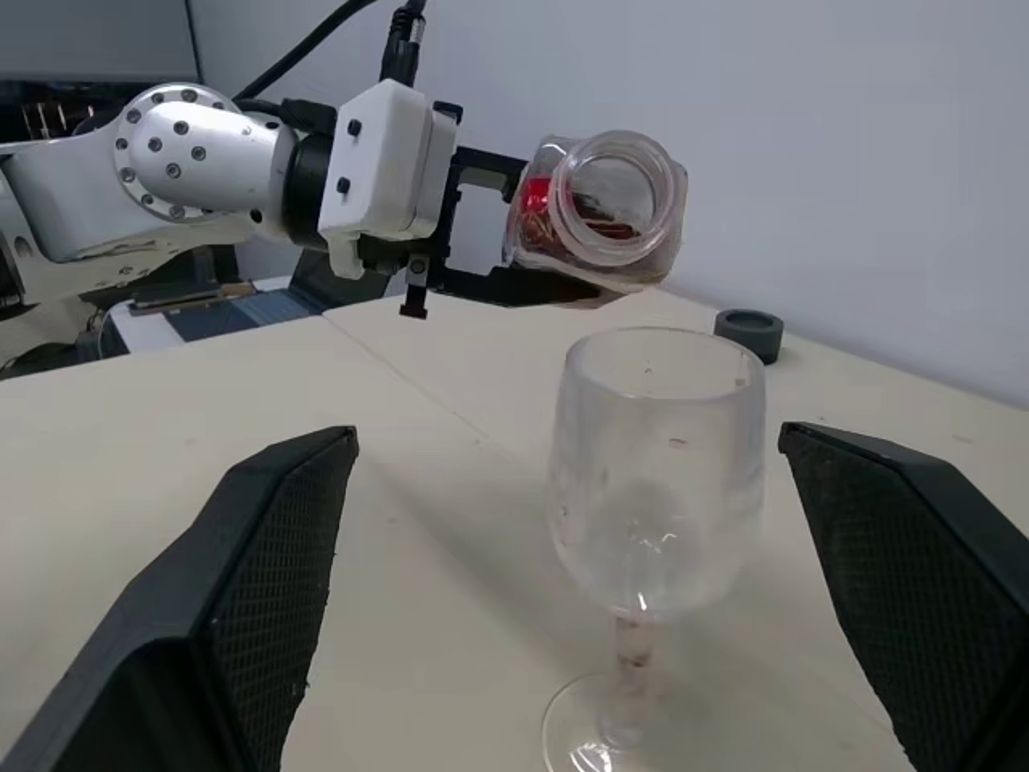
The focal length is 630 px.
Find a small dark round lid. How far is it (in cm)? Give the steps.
Pixel: (750, 333)
Edge pixels: (722, 311), (780, 346)
Span in the image = sqrt((780 - 722)^2 + (346 - 311)^2) = 68 px
Real span: about 5.9 cm
Depth = focal length * real span / span in the image = 630 * 5.9 / 68 = 54.7 cm
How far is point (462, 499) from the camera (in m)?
0.395
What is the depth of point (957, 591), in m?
0.065
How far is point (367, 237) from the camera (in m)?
0.250
